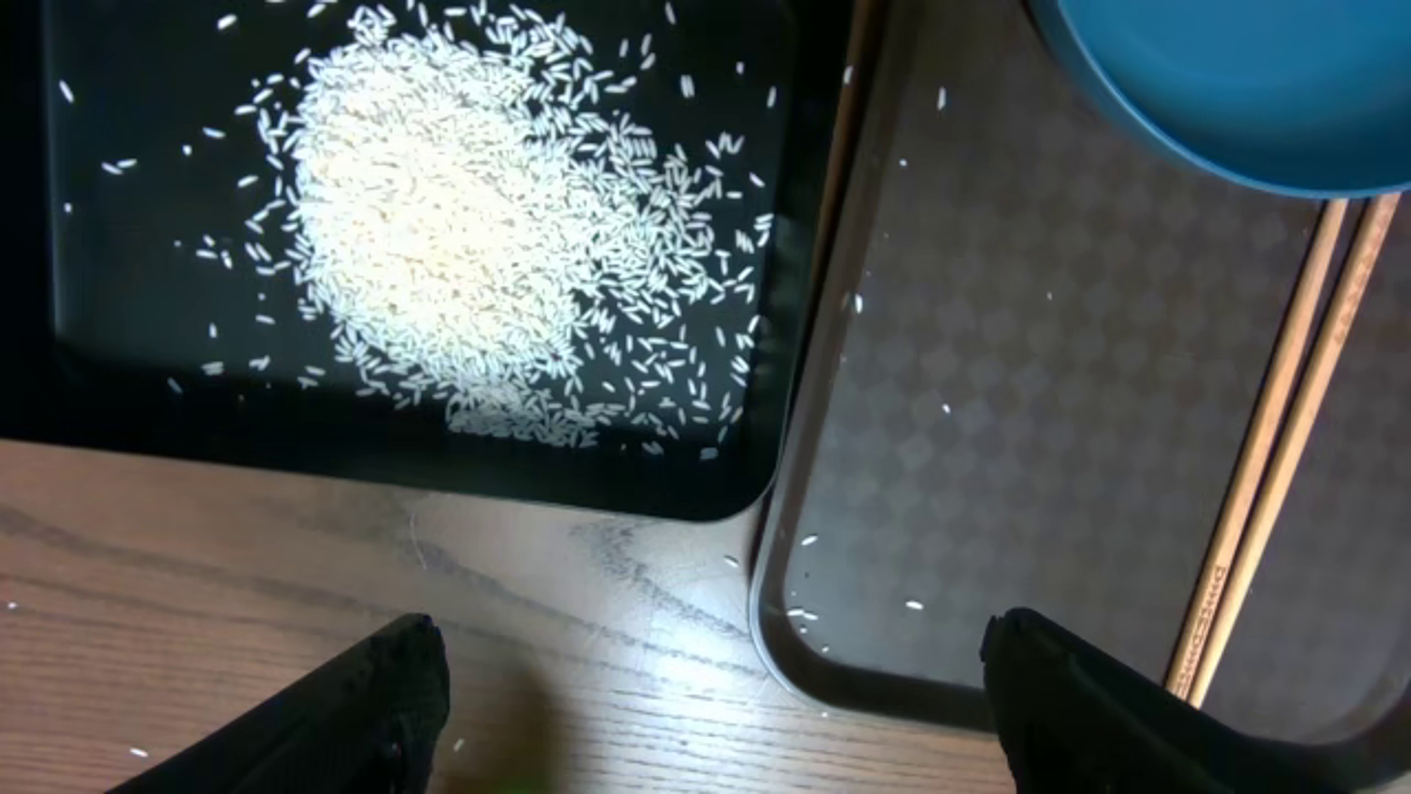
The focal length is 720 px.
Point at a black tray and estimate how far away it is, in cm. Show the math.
Location: (1026, 395)
Endpoints: (815, 331), (1245, 427)
Size in the image = √((1245 − 815)² + (427 − 331)²) = 441 px
Physical size ≈ 17.3 cm
Depth = focal length × physical size / size in the image = 720 × 17.3 / 441 = 28.2 cm
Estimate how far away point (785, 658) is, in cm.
28.4
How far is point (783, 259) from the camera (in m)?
0.26
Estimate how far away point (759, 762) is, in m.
0.30
